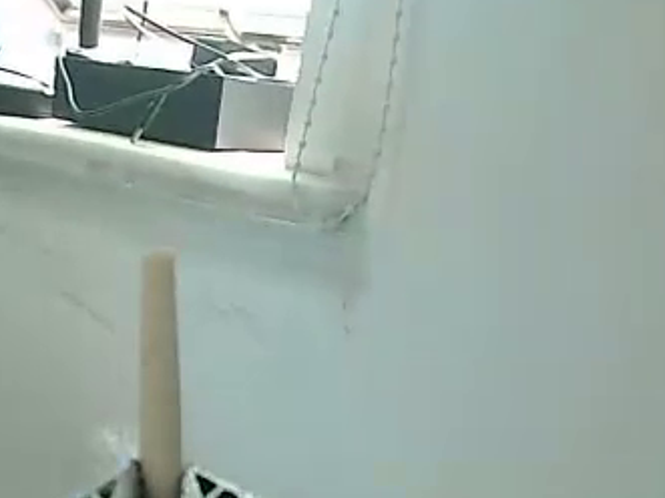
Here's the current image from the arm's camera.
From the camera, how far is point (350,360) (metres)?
Around 0.584 m

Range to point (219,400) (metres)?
Around 0.642 m

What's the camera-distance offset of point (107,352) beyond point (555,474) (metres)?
Around 0.185 m

